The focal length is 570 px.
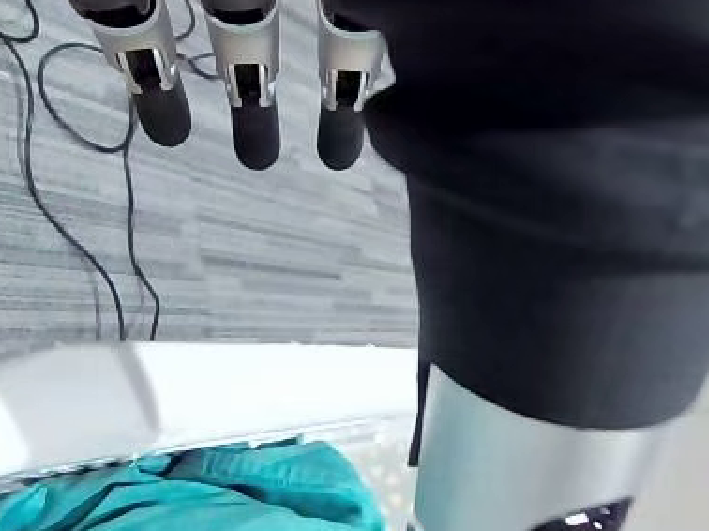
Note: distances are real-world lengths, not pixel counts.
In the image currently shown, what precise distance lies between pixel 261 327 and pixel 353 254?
0.976 feet

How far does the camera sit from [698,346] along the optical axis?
60mm

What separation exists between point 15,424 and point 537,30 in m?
0.101

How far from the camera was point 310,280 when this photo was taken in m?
1.020

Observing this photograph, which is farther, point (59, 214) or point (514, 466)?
point (59, 214)

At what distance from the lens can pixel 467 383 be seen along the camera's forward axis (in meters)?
0.064

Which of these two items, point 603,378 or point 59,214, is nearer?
point 603,378

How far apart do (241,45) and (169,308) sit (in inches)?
27.67

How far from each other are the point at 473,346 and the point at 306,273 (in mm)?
960

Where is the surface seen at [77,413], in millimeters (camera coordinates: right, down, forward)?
(-50, 27, 105)

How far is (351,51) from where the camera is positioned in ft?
0.378

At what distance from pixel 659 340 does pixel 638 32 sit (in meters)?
0.029

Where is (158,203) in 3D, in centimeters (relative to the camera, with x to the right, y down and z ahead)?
(-28.1, -8.9, 81.4)

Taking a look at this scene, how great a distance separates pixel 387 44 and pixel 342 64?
0.208 ft

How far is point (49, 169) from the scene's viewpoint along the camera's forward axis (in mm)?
700

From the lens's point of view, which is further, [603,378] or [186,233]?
[186,233]

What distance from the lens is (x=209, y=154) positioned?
901 millimetres

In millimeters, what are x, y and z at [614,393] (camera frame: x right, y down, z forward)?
(26, 12, 56)

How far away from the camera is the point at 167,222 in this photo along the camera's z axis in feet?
2.688

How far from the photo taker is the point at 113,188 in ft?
2.517

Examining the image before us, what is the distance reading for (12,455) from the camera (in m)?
0.101
